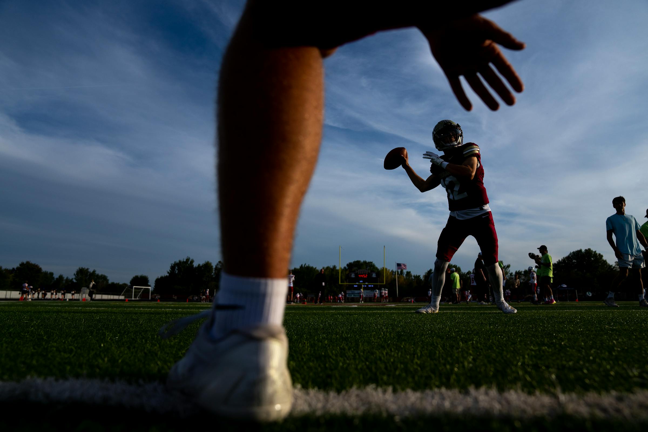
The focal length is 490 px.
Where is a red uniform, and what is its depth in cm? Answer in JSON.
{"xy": [466, 202], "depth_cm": 446.6}
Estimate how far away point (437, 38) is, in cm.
134.7
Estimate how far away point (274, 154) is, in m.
1.141
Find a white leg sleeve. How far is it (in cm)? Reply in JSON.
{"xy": [438, 281], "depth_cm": 459.3}
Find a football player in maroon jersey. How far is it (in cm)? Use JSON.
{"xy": [462, 208], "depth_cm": 449.2}
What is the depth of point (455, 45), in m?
1.346
